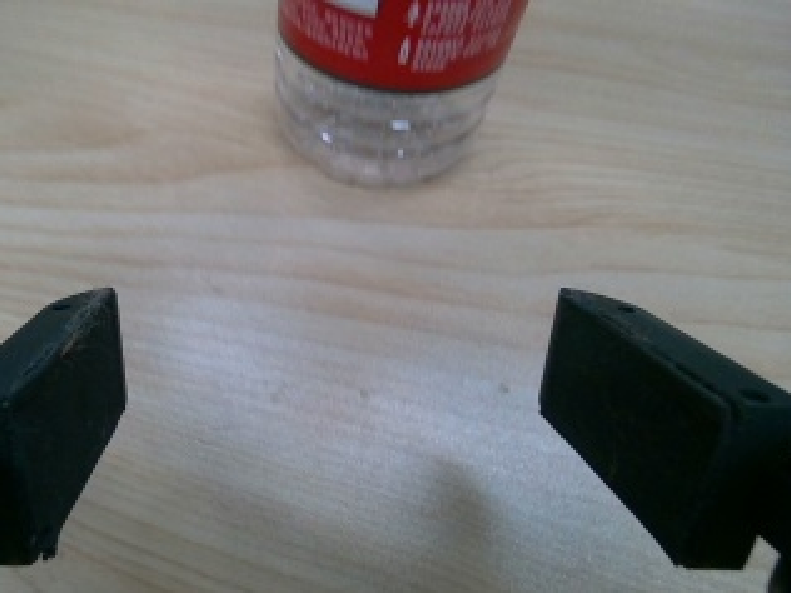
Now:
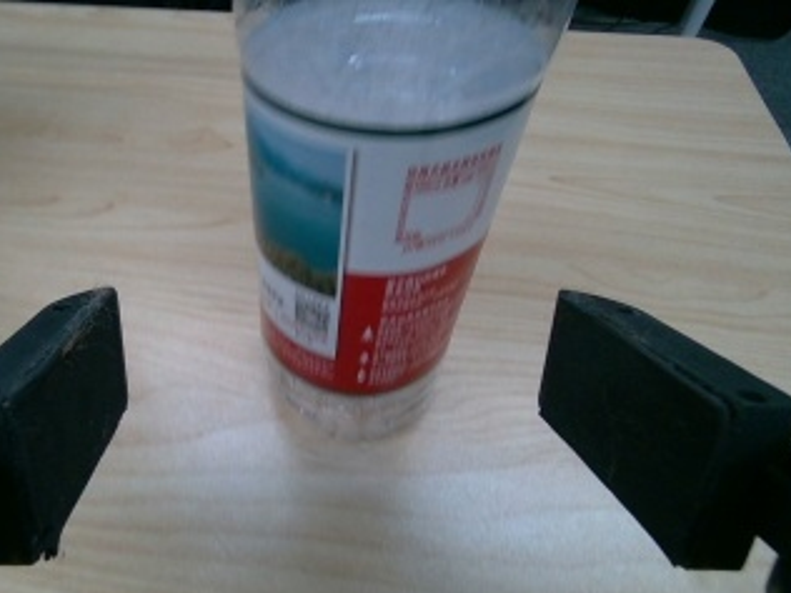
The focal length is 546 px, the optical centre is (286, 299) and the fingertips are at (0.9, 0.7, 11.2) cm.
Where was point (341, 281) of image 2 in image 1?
out of view
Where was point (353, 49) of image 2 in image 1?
out of view
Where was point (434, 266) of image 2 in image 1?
out of view
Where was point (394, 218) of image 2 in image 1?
out of view
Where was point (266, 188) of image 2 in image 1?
out of view
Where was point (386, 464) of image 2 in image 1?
[413, 216]
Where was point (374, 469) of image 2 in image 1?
[398, 219]
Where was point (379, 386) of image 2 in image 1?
[423, 79]
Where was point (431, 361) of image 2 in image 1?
[492, 55]
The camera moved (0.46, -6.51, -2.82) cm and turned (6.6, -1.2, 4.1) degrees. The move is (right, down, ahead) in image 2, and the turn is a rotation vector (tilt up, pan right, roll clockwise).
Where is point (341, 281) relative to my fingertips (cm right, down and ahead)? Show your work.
In image 1: out of view, so can't triangulate
Depth ≈ 13.3 cm
Right of the camera = (x - centre x) * depth / focal length = (341 - 286) * 13.3 / 546 = 1.3 cm
Down from the camera = (y - centre y) * depth / focal length = (281 - 299) * 13.3 / 546 = -0.4 cm
From the fingertips = (right, down, depth) - fingertips = (1.3, -0.4, 13.3) - (0.9, 0.7, 11.2) = (0.4, -1.1, 2.1) cm
Would the fingertips close on that exact spot? no
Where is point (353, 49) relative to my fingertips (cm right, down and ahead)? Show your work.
In image 1: out of view, so can't triangulate
Depth ≈ 9.7 cm
Right of the camera = (x - centre x) * depth / focal length = (353 - 286) * 9.7 / 546 = 1.2 cm
Down from the camera = (y - centre y) * depth / focal length = (49 - 299) * 9.7 / 546 = -4.4 cm
From the fingertips = (right, down, depth) - fingertips = (1.2, -4.4, 9.7) - (0.9, 0.7, 11.2) = (0.3, -5.1, -1.5) cm
Would the fingertips close on that exact spot? no
